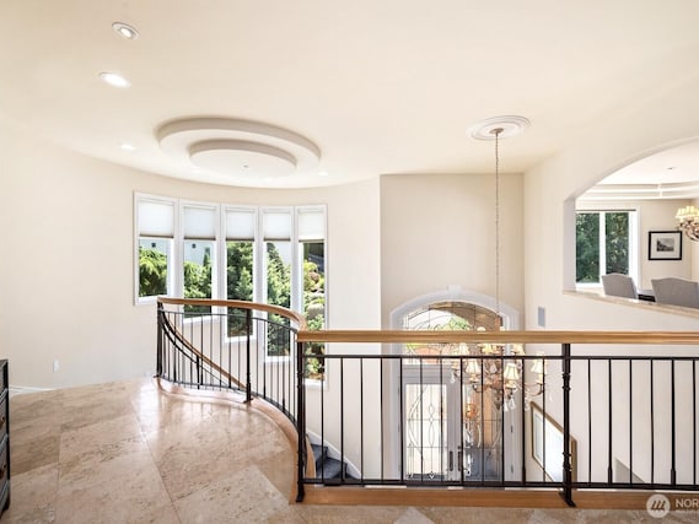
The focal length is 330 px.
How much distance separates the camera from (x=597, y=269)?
7211 millimetres

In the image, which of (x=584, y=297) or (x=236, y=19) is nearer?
(x=236, y=19)

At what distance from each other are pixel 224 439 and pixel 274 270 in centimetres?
414

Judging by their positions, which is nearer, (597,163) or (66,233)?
(597,163)

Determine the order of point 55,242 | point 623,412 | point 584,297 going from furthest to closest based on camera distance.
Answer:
point 55,242, point 584,297, point 623,412

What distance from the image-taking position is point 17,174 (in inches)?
158

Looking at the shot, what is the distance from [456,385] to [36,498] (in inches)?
193

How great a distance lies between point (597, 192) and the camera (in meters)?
6.68

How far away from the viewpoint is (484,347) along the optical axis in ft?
11.2

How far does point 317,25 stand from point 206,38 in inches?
28.8

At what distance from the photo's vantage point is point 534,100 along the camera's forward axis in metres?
2.82

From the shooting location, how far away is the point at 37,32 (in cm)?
221

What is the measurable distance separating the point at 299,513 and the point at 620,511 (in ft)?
5.92

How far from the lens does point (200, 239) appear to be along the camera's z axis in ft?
20.1

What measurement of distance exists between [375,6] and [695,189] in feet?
26.6

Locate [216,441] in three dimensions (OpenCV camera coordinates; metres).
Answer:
(-1.02, 1.40, 2.67)

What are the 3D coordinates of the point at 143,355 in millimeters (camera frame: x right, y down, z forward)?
(-3151, 1435, 5328)

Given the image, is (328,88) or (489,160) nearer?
(328,88)

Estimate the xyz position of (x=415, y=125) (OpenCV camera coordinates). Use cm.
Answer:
(70, -141, 342)

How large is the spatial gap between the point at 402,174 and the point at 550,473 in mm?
4837

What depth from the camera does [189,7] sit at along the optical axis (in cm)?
193

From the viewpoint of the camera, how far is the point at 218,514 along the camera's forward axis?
1.92 m

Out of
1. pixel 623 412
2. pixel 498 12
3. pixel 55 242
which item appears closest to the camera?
pixel 498 12
